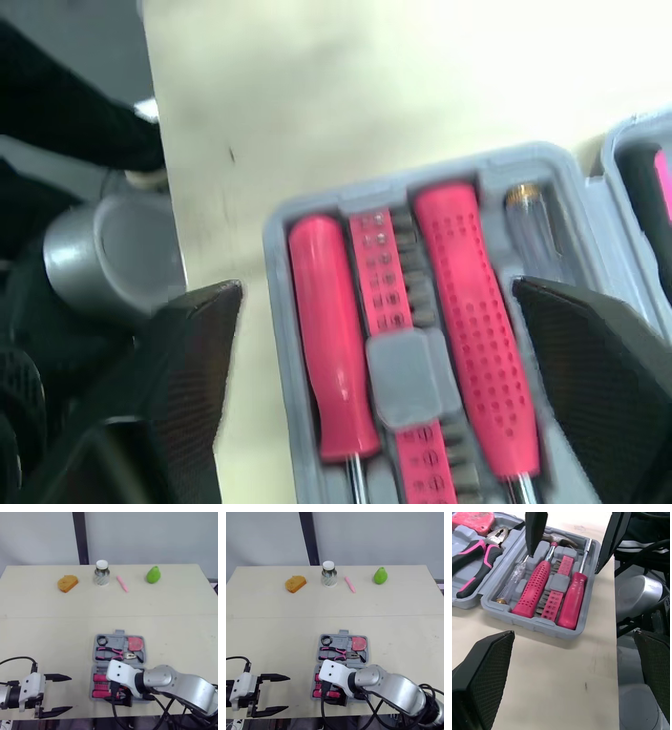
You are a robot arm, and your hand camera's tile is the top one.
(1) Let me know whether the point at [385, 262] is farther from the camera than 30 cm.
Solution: No
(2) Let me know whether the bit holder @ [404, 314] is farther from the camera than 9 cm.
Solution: Yes
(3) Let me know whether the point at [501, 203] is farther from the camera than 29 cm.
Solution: No
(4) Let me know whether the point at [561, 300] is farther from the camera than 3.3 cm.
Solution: Yes
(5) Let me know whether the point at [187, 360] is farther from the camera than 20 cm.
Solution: No
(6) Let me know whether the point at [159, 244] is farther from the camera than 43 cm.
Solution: No
